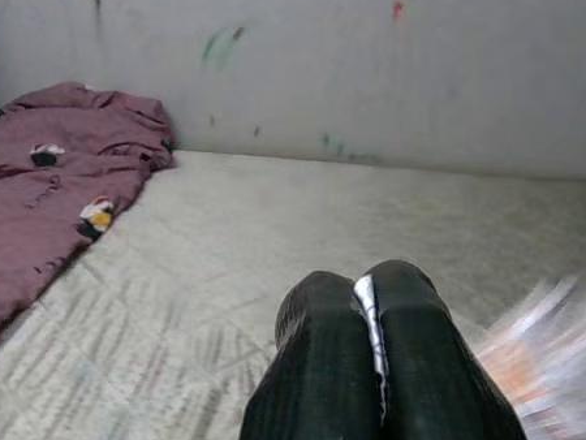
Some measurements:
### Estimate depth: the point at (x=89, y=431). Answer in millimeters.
Roughly 578 mm.

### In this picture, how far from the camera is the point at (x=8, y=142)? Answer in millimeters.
Roughly 1181 mm.

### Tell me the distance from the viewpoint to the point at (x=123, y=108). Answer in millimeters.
Roughly 1328 mm.

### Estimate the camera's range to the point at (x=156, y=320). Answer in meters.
Roughly 0.757 m.

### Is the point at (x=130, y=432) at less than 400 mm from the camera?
No.

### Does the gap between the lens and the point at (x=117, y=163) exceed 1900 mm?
No.

